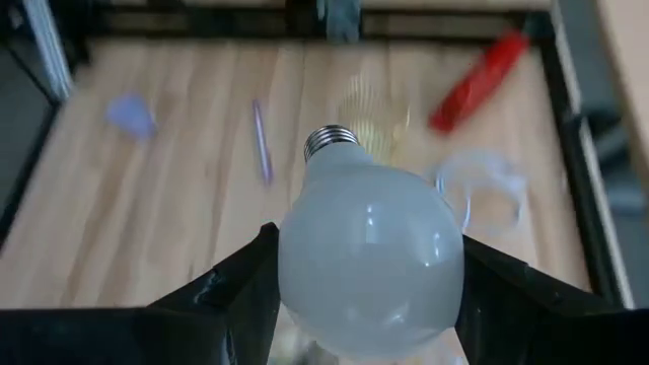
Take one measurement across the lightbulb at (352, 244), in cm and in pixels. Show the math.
Physical span ≈ 5.1 cm
Endpoints: (281, 223), (463, 278)
Span in the image = √((463 − 281)² + (278 − 223)²) = 190 px
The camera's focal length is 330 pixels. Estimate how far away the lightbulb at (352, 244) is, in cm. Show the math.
Depth = focal length × physical span ÷ span in the image = 330 × 5.1 ÷ 190 = 8.9 cm
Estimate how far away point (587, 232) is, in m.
0.39
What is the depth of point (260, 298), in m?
0.08
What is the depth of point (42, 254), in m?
0.41
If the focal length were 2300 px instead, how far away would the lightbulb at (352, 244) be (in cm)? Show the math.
Depth = focal length × physical span ÷ span in the image = 2300 × 5.1 ÷ 190 = 61.7 cm
